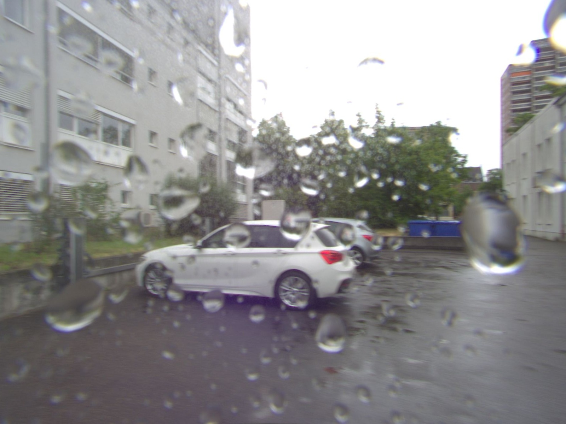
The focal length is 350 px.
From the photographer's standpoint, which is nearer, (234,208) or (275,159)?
(234,208)

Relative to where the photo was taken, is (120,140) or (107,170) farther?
(120,140)

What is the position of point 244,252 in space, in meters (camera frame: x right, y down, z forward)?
(-0.66, 0.67, 5.93)

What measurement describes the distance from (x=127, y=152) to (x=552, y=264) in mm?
16806

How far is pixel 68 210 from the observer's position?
25.1ft

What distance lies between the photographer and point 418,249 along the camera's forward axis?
49.0 feet

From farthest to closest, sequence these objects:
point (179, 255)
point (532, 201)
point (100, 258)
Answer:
point (532, 201)
point (100, 258)
point (179, 255)

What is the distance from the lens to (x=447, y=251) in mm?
14367

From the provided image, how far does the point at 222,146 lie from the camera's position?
25.4 meters

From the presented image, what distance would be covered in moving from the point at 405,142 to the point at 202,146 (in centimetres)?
1351

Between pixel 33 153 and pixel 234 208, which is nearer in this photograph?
pixel 33 153

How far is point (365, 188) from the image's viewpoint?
2416 cm

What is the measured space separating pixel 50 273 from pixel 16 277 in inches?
23.6

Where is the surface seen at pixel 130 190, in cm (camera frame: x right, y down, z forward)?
(-709, -93, 1580)

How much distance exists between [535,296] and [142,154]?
1566 cm

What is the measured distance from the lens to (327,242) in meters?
5.64

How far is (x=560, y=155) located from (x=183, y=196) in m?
23.9

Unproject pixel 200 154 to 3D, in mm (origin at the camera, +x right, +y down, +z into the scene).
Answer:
(-5286, -3524, 21981)

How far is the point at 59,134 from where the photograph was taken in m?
12.1

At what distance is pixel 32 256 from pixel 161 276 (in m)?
2.68

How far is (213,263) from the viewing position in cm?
607

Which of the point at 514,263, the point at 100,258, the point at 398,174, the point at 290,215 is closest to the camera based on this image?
the point at 100,258

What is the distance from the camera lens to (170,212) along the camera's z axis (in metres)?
12.6
